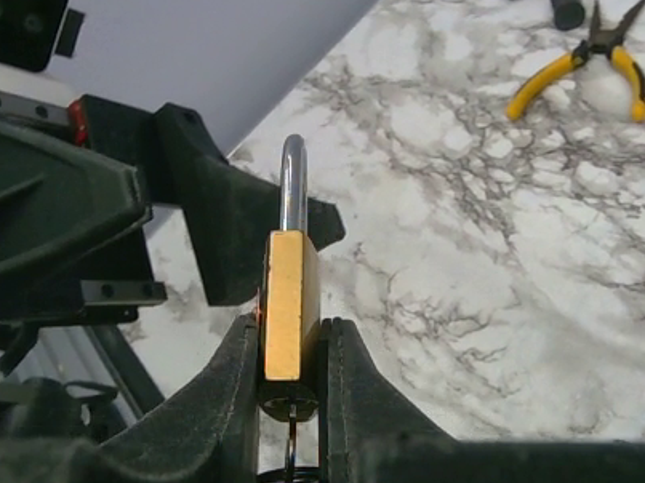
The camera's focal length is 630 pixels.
Input: Is the spot at x=485, y=240 nearer to the point the photo was taken from than the spot at x=501, y=11?
Output: yes
Input: Find the depth of the spot at x=356, y=127. Roughly is fine.
Output: about 65 cm
Input: Tell me how far into the scene the spot at x=63, y=168 sits, measured from the camera. Roughly is fine.
Output: about 17 cm
Input: how far away is the spot at x=252, y=359 from the camera in this shot
Roughly is fine.
Output: about 12 cm
